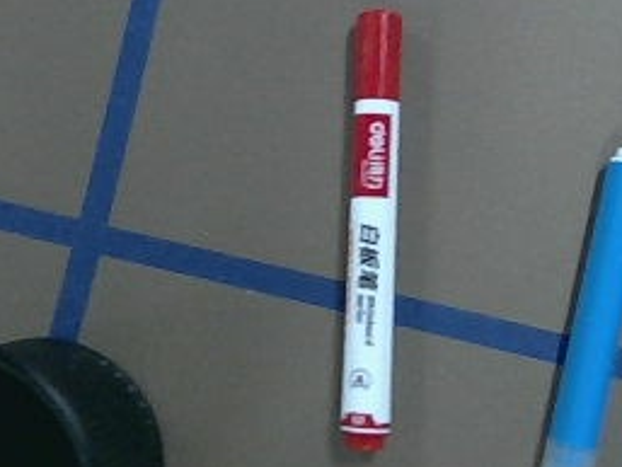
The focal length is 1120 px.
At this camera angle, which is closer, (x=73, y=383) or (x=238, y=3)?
(x=73, y=383)

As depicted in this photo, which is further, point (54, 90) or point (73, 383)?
point (54, 90)

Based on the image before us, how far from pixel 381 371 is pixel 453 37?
11.6 centimetres

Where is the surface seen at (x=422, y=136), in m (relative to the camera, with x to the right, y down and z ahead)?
(0.038, -0.033, 0.378)

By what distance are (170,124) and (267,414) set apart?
10.3 centimetres

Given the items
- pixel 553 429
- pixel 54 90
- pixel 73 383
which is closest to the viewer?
pixel 73 383

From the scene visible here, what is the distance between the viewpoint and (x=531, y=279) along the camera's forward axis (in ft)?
1.22

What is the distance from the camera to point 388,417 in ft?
1.19

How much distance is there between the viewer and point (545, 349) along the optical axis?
37.1 cm

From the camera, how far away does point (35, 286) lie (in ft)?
1.25

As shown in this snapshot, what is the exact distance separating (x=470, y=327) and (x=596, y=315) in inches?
1.61

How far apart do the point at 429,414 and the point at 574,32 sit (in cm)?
13.8

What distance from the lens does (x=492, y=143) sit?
1.235 feet

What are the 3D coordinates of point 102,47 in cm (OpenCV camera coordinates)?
(-7.2, -6.5, 38.6)

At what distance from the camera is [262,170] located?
38.0cm

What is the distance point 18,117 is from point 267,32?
91 millimetres

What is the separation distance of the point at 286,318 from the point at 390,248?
0.04m

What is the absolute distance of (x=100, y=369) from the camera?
0.36m

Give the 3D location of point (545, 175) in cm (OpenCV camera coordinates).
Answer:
(7.9, -2.0, 37.5)

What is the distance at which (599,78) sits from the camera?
37.6cm

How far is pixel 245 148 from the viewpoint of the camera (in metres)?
0.38

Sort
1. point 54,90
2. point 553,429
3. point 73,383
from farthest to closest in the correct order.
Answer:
point 54,90 → point 553,429 → point 73,383

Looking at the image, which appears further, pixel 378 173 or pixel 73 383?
pixel 378 173
